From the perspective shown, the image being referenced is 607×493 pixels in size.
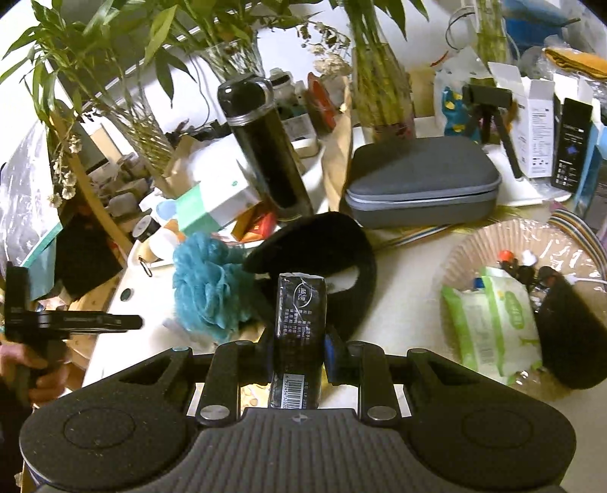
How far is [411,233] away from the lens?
1.175ft

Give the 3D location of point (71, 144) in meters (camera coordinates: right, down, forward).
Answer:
(-0.381, -0.199, 0.331)

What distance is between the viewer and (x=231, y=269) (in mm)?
307

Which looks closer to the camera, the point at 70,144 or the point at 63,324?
the point at 63,324

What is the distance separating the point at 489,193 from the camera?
0.278 meters

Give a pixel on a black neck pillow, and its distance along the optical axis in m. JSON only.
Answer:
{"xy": [334, 262], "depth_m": 0.347}

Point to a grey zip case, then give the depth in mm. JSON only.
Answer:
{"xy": [421, 178], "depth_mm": 315}

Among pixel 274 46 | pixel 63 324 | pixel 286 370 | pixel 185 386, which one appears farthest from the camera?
pixel 274 46

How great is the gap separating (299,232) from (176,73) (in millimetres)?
1029

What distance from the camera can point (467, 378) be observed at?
6.5cm

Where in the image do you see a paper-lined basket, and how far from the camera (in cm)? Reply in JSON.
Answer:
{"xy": [489, 243], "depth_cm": 29.9}

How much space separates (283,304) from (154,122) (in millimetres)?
580

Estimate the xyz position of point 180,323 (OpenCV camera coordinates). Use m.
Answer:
(-0.184, 0.092, 0.407)

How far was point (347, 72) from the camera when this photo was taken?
29.1 centimetres

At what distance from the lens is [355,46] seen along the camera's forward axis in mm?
367

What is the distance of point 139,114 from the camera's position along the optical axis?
458mm

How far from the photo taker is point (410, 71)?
1.758ft

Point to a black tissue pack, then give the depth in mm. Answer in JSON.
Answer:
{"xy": [300, 326], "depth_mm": 118}

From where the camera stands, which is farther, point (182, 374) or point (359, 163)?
point (359, 163)

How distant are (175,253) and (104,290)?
54.9 cm

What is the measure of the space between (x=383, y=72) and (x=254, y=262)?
386 mm
